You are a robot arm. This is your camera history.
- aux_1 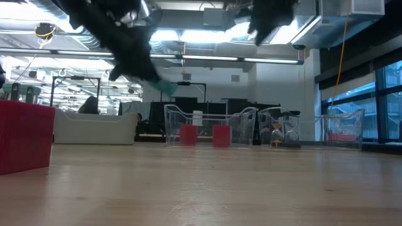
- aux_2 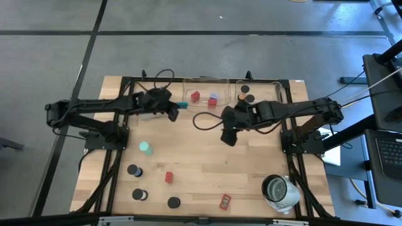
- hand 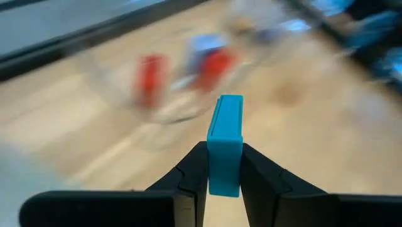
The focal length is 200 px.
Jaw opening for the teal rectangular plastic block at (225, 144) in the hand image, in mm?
16 mm
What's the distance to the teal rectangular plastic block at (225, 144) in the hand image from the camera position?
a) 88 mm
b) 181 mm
a
